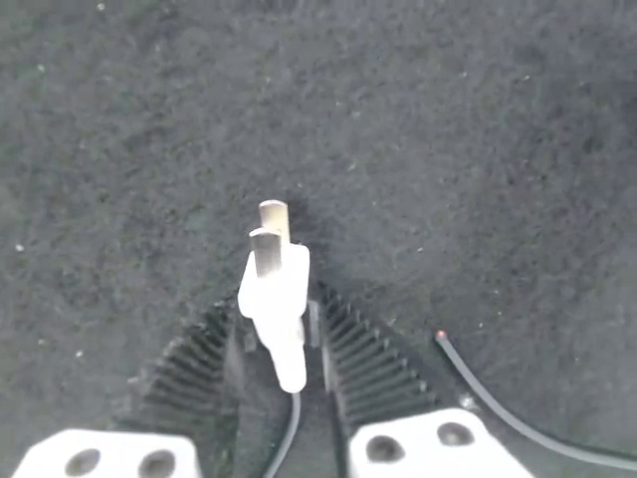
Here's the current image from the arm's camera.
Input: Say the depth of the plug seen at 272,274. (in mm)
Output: 103
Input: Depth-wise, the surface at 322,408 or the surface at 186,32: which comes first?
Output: surface at 186,32
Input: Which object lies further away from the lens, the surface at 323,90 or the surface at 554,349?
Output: surface at 554,349
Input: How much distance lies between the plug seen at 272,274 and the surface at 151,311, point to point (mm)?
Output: 38
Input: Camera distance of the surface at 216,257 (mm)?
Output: 115
